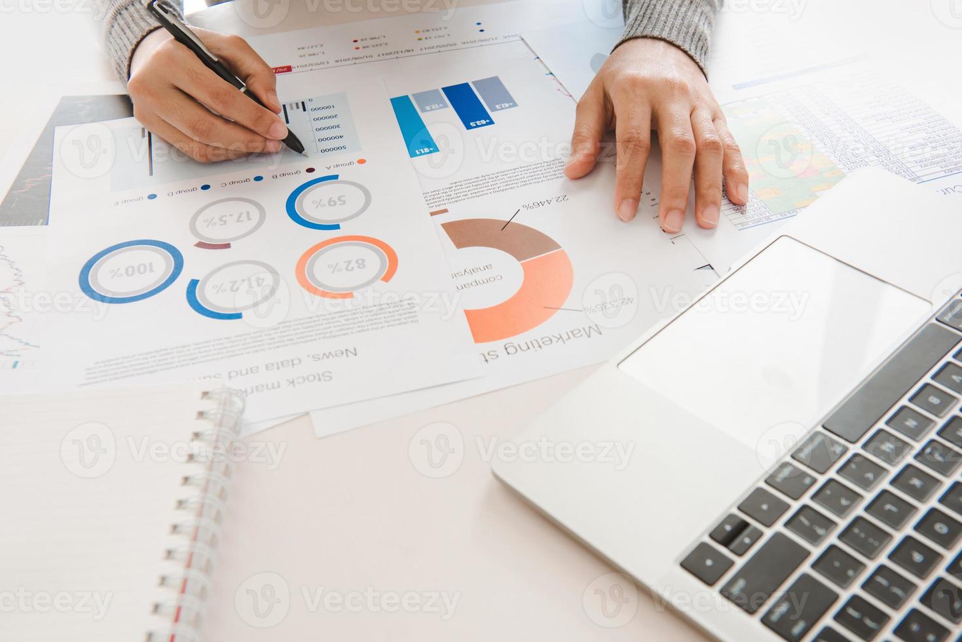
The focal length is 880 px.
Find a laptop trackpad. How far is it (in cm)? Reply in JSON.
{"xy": [777, 344], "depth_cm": 44.5}
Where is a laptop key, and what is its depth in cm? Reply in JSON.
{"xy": [764, 572], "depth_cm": 36.4}
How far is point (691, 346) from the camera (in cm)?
44.8
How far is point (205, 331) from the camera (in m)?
0.491
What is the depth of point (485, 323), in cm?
49.3
